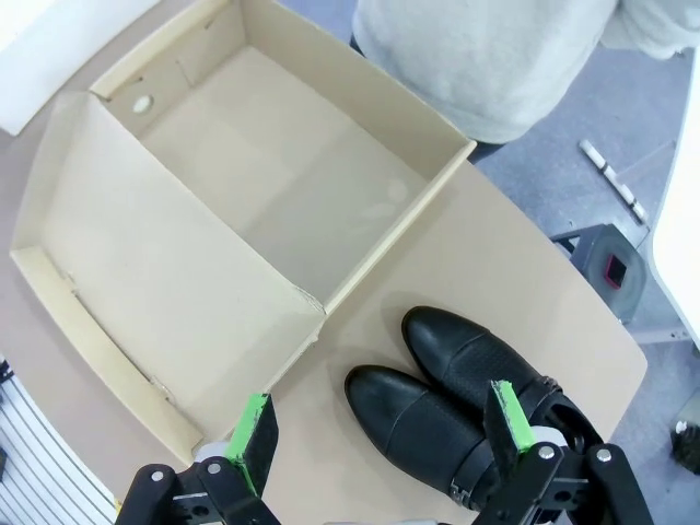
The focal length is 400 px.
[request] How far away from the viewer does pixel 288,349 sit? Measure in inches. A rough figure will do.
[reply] 12 inches
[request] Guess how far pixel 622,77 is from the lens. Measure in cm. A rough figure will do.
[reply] 171 centimetres
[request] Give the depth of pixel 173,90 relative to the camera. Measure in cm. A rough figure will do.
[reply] 42 centimetres
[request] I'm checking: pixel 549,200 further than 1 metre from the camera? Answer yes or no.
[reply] Yes
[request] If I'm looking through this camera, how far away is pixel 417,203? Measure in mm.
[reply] 324 millimetres
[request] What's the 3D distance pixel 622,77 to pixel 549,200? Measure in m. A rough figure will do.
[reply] 1.16 metres
